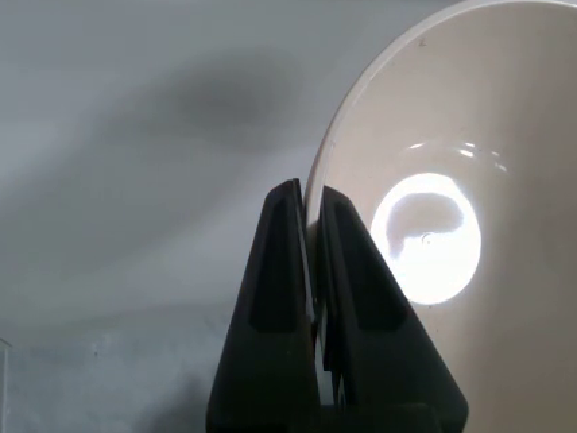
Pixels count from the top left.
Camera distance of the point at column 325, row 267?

~93 mm

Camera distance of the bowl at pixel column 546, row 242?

~172 mm

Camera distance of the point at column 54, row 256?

~334 mm

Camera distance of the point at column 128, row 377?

~721 mm

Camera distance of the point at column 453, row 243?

~175 mm

